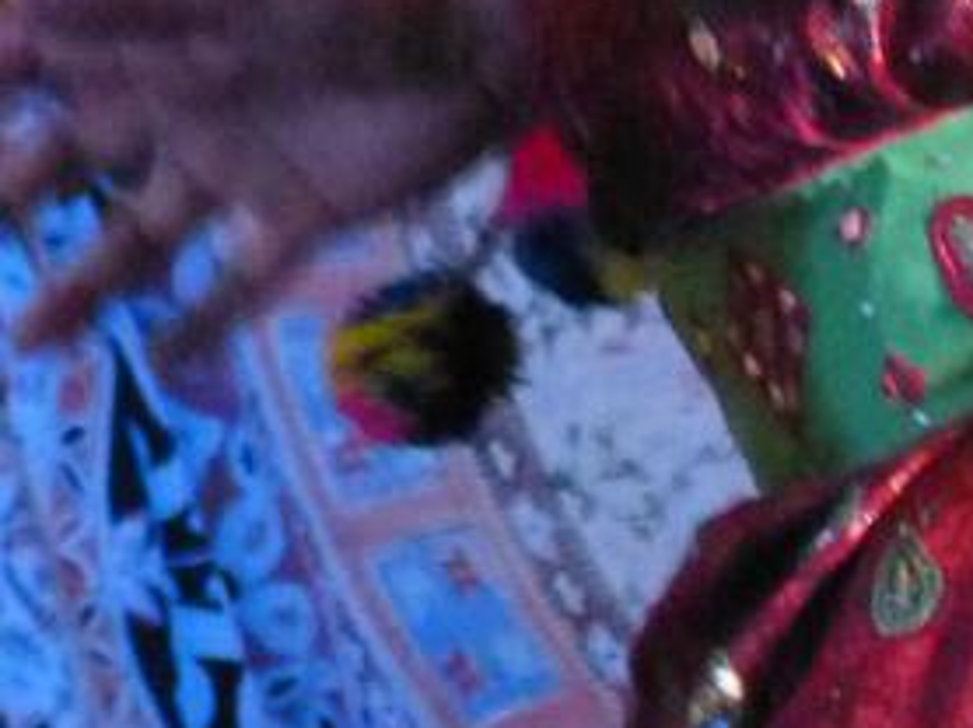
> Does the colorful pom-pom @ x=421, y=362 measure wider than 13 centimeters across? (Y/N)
N
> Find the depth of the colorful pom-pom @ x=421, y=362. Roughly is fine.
Around 237 centimeters
